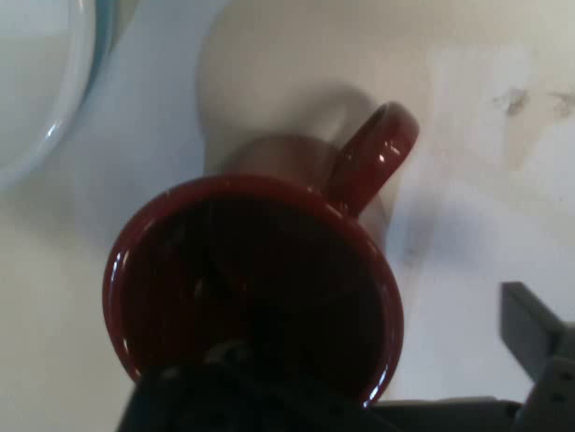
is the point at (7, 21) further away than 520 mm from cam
No.
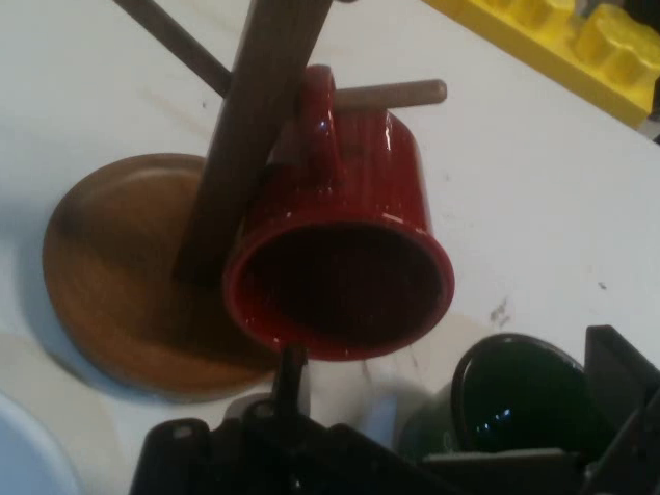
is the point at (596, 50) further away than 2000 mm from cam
No.
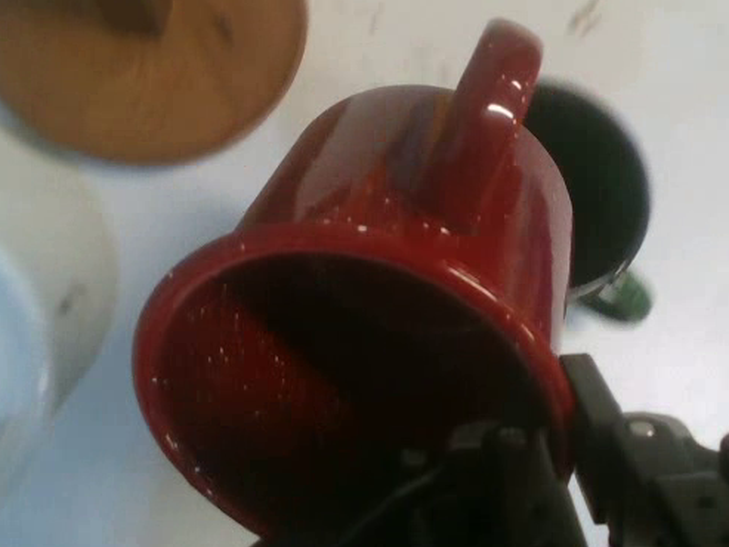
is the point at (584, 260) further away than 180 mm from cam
Yes.
